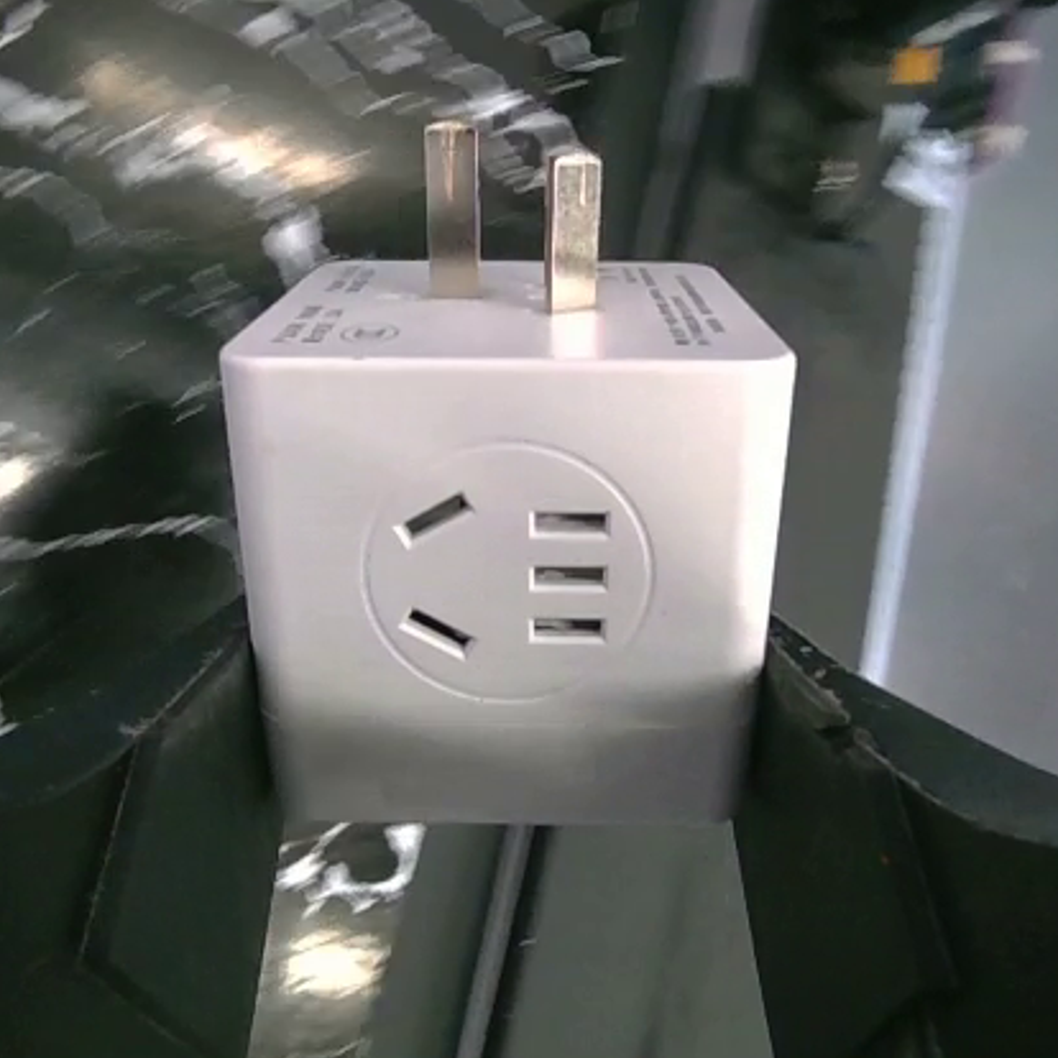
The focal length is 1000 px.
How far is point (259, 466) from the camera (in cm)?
10.4
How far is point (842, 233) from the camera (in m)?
0.37
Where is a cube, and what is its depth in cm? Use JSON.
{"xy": [512, 599], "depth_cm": 10.8}
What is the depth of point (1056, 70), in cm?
46.4
